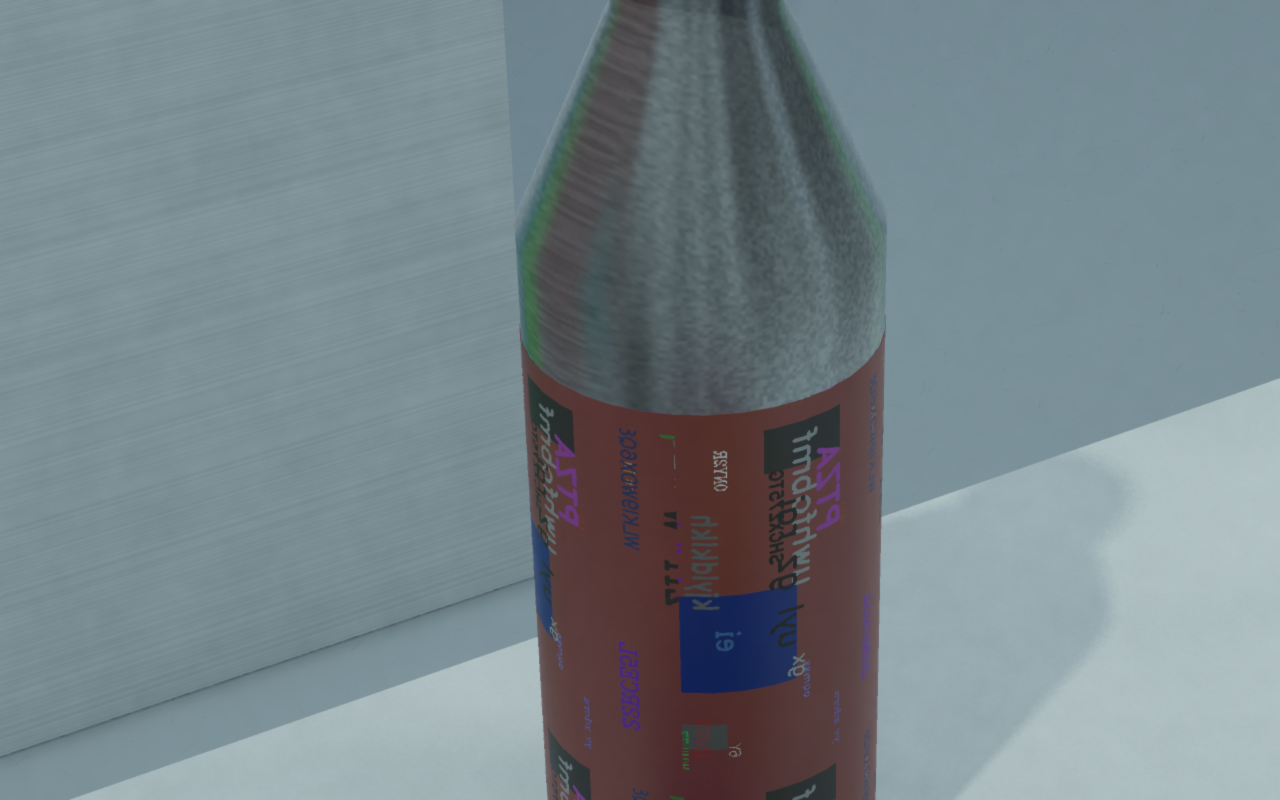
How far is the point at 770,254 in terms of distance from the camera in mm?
396

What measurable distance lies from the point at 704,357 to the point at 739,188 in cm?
2.6

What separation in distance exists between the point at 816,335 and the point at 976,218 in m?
1.873

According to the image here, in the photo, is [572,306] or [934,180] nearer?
[572,306]

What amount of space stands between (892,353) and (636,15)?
1685 mm

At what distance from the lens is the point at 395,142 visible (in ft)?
5.287

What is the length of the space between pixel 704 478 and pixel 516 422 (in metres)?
1.343

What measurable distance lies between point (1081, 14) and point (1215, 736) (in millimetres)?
2173

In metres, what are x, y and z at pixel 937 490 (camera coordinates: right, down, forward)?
(0.209, 0.064, 1.900)

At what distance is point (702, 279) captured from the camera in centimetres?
39.5

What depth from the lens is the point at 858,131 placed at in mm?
2405

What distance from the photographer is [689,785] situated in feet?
1.449

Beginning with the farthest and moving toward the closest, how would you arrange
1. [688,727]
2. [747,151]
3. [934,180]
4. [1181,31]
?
[1181,31]
[934,180]
[688,727]
[747,151]

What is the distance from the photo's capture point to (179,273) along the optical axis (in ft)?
5.177

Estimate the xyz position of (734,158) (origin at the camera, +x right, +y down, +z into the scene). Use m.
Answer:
(0.014, -0.035, 0.393)

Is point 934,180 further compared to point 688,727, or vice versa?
point 934,180

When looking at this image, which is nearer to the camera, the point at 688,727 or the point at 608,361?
the point at 608,361

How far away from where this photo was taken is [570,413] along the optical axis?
0.415 metres

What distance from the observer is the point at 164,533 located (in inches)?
65.10

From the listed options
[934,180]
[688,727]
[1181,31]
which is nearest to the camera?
[688,727]

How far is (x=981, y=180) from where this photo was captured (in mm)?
2315

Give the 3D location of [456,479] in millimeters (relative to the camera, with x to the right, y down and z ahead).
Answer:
(-119, 51, 1748)

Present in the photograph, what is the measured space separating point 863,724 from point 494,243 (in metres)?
1.242
